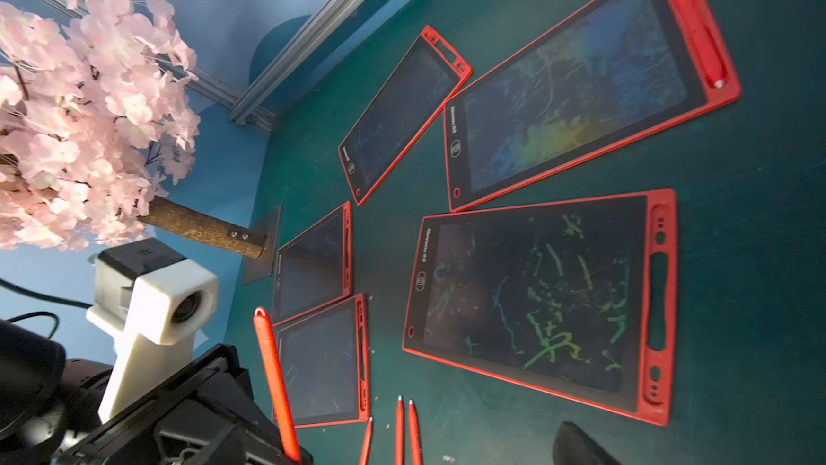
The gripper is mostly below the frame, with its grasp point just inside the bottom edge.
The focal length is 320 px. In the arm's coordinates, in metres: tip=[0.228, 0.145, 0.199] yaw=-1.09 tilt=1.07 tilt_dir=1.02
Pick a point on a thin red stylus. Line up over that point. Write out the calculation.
Thin red stylus: at (399, 415)
Going straight down, the gripper lands at: (580, 425)
Error right in the picture ≈ -0.170 m
Error up in the picture ≈ 0.002 m
Picture right, in the arm's axes = (cos(yaw), sin(yaw)) = (cos(-1.09), sin(-1.09)) = (0.462, -0.887)
Picture up, in the arm's axes = (-sin(yaw), cos(yaw)) = (0.887, 0.462)
Move = error right * picture right + error up * picture up = -0.170 * (0.462, -0.887) + 0.002 * (0.887, 0.462) = (-0.077, 0.152) m
Goal = tip + move = (0.228, 0.145) + (-0.077, 0.152) = (0.151, 0.297) m
Length of the move = sqrt((-0.077)^2 + 0.152^2) = 0.170 m
Lined up before the move (within 0.02 m)? 0.170 >= 0.02, so no
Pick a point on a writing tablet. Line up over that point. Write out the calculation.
Writing tablet: at (538, 285)
Going straight down, the gripper lands at: (580, 425)
Error right in the picture ≈ -0.011 m
Error up in the picture ≈ 0.098 m
Picture right, in the arm's axes = (cos(yaw), sin(yaw)) = (cos(-1.09), sin(-1.09)) = (0.462, -0.887)
Picture up, in the arm's axes = (-sin(yaw), cos(yaw)) = (0.887, 0.462)
Move = error right * picture right + error up * picture up = -0.011 * (0.462, -0.887) + 0.098 * (0.887, 0.462) = (0.082, 0.055) m
Goal = tip + move = (0.228, 0.145) + (0.082, 0.055) = (0.310, 0.200) m
Length of the move = sqrt(0.082^2 + 0.055^2) = 0.099 m
Lined up before the move (within 0.02 m)? 0.099 >= 0.02, so no
